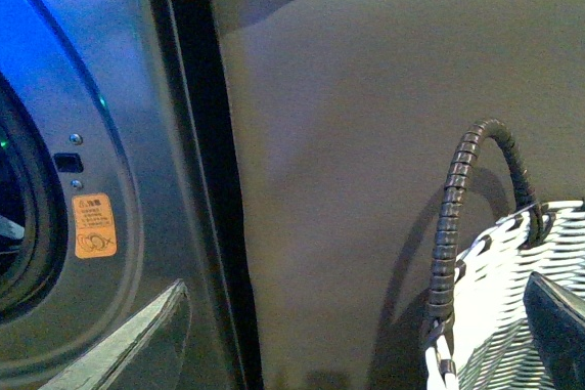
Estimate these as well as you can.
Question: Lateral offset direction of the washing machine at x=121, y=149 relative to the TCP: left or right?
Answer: left

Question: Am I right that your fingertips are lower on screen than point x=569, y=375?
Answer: no

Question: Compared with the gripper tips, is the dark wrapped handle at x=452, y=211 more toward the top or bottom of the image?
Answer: top

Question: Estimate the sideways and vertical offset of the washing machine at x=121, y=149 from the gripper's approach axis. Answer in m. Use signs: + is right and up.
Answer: (-0.15, -0.05)

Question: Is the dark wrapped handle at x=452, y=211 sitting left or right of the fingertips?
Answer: right

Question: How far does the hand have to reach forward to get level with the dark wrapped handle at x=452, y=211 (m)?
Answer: 0.09

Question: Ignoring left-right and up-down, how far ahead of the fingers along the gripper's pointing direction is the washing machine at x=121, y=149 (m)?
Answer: 0.20

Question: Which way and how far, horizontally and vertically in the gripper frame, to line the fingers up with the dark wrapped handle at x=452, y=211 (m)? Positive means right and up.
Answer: (0.06, -0.04)

